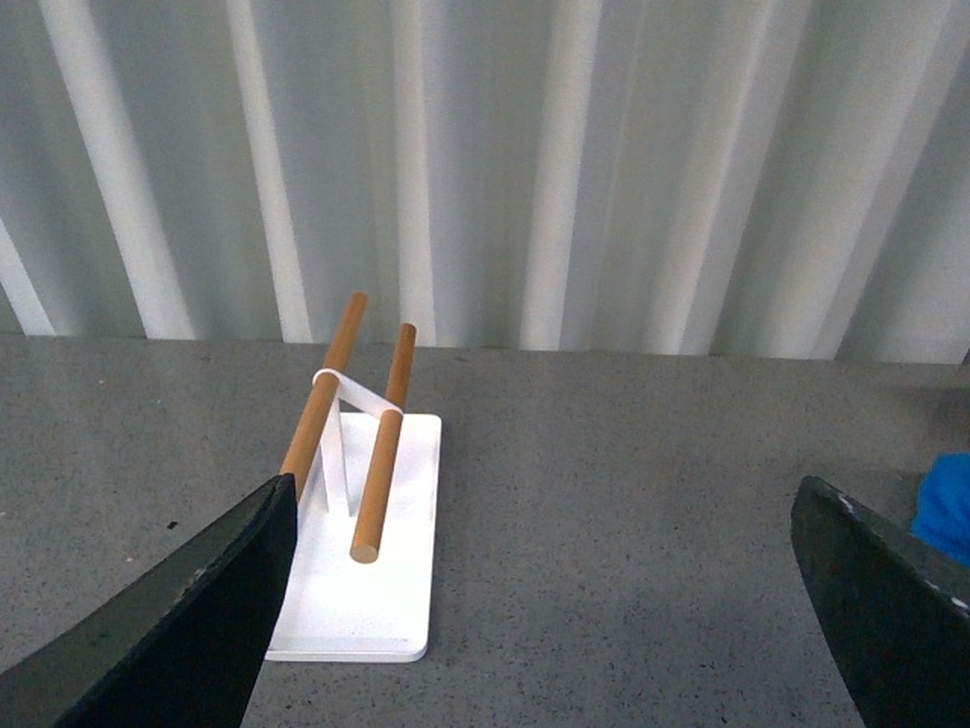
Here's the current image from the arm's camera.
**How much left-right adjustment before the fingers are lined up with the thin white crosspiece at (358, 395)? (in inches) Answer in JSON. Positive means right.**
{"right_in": -3.6}

